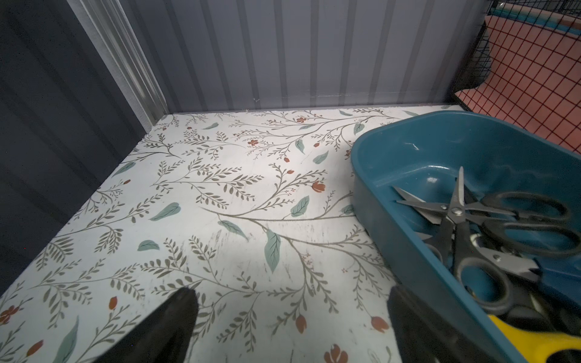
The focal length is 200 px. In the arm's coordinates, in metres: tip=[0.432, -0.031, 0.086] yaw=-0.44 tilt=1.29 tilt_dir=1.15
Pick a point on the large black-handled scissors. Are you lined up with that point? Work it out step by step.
Large black-handled scissors: pixel (454, 224)
Where the gripper would land, going straight down: (298, 338)
Error right in the image ≈ 0.139 m
Error up in the image ≈ 0.070 m
Image right, in the arm's axes = (cos(yaw), sin(yaw)) = (cos(-0.44), sin(-0.44)) = (0.905, -0.426)
Image up, in the arm's axes = (-sin(yaw), cos(yaw)) = (0.426, 0.905)
Move = error right × image right + error up × image up = 0.139 × (0.905, -0.426) + 0.070 × (0.426, 0.905) = (0.156, 0.004) m
New position = tip + move = (0.432, -0.031) + (0.156, 0.004) = (0.588, -0.027) m
Length of the move = √(0.156² + 0.004²) = 0.156 m
Lined up (within 0.02 m)? 0.156 ≥ 0.02, so no
